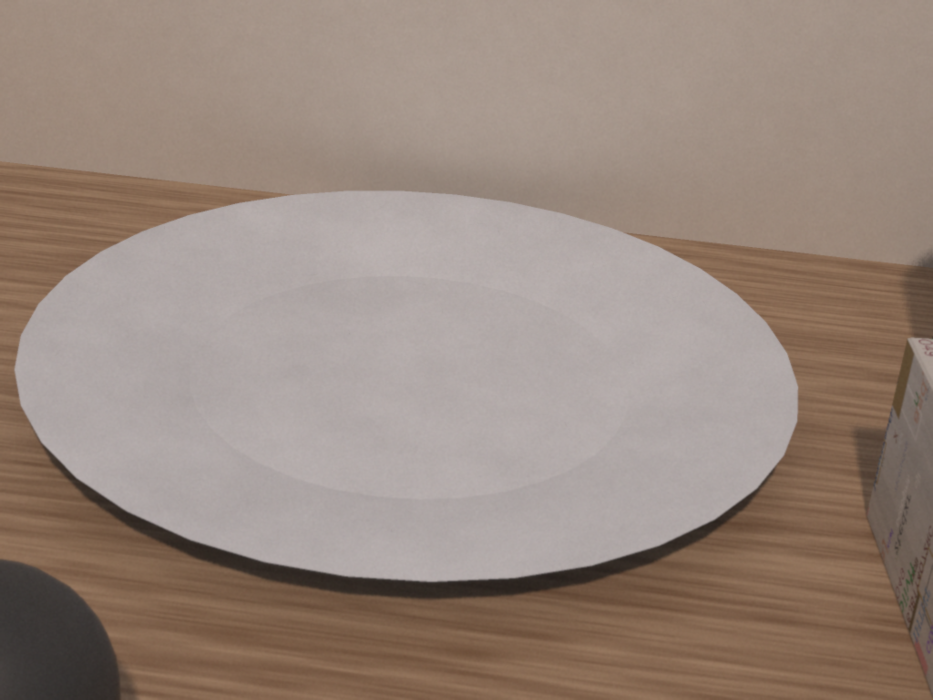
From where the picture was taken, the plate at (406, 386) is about 0.519 meters away.
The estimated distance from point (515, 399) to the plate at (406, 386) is 0.036 meters.
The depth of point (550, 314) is 0.570 meters.
